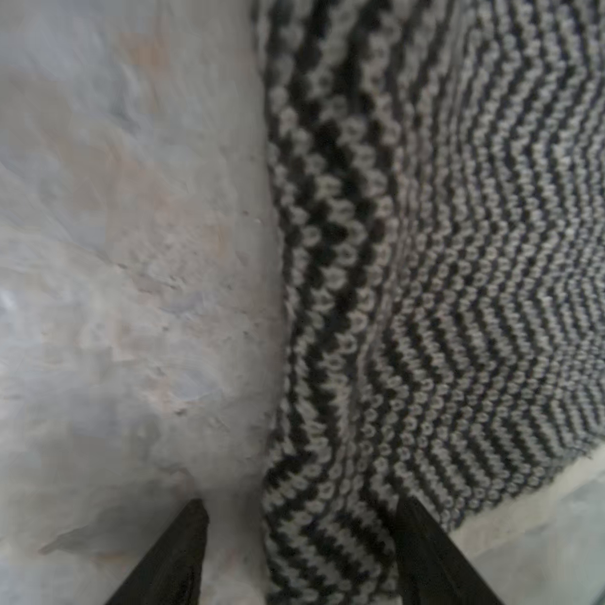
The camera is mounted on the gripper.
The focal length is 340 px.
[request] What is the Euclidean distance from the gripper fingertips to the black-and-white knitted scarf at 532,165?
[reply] The gap is 4.7 in.
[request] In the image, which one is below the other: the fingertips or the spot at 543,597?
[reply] The spot at 543,597 appears below the fingertips in the image.
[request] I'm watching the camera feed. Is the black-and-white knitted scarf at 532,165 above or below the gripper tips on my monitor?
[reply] In the picture, the black-and-white knitted scarf at 532,165 is above the gripper tips.
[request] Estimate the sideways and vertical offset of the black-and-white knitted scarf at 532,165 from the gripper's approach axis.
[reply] Move the gripper 2.8 in right and 3.1 in up.
